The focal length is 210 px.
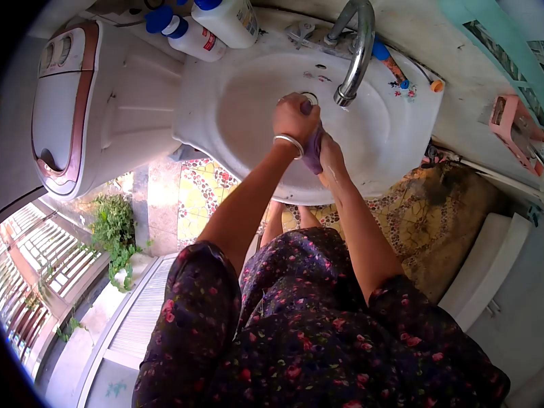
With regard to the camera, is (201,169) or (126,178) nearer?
(201,169)

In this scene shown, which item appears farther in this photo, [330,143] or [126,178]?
[126,178]

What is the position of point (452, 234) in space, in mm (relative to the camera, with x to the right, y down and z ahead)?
(1624, 292, 1363)

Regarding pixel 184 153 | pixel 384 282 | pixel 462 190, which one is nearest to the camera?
pixel 384 282

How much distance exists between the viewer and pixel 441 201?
126.8 centimetres

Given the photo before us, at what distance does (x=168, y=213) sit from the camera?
53.94 inches

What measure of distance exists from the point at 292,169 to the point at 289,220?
0.86 meters

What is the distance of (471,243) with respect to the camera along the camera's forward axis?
136.3 cm

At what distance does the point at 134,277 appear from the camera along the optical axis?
4.280 feet

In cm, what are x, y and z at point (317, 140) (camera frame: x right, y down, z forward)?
(8.8, -12.5, 39.2)

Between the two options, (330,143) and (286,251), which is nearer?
(330,143)

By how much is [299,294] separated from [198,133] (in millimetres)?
441

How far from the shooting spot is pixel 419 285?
1.60 m

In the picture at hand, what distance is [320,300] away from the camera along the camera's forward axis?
1.406 feet

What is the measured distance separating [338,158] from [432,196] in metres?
1.41

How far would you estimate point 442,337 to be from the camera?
5.88 inches

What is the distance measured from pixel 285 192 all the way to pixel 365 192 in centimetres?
19.2

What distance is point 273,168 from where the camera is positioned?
1.160 feet

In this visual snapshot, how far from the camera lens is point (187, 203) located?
4.359ft

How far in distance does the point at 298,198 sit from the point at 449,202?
1.59m

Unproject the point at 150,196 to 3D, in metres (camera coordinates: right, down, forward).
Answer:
(-0.878, -0.051, 1.318)

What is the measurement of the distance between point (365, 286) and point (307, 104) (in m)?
0.36

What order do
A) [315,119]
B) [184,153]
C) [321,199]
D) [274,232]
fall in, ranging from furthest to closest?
[274,232]
[184,153]
[321,199]
[315,119]
